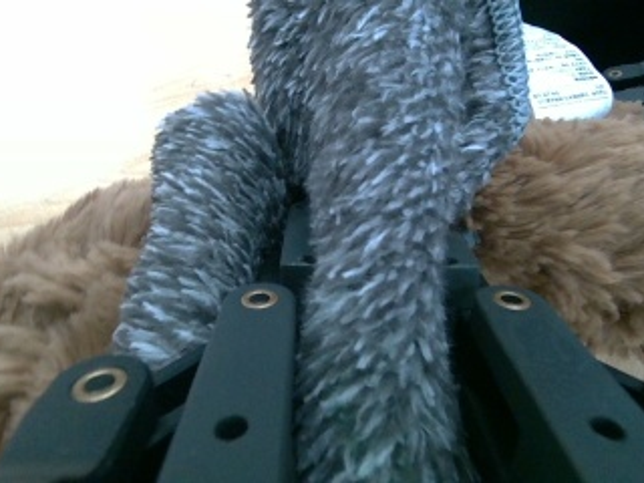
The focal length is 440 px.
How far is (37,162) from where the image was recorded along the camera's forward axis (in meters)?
0.23

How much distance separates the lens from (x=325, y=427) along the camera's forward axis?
0.208 feet

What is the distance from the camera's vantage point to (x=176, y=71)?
0.30 m

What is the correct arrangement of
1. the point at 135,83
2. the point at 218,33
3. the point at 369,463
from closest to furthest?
the point at 369,463 → the point at 135,83 → the point at 218,33

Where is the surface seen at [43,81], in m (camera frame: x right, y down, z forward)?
(-0.171, -0.098, 0.271)

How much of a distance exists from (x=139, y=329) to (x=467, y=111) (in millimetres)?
88

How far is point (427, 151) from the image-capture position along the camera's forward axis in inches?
3.05

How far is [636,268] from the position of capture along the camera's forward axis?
0.383 ft

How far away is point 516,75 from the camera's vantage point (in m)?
0.10

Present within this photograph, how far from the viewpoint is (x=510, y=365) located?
63 mm

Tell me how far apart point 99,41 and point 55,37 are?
0.03 meters

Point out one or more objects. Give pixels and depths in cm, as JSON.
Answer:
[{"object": "grey fuzzy garment", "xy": [381, 202], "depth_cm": 7.5}]

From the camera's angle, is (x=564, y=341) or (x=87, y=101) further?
(x=87, y=101)

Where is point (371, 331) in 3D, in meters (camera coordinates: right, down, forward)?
(0.008, 0.014, 0.068)

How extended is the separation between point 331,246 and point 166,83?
10.45 inches

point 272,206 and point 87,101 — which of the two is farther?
point 87,101

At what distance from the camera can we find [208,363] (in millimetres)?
63

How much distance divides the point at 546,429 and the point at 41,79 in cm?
32.1
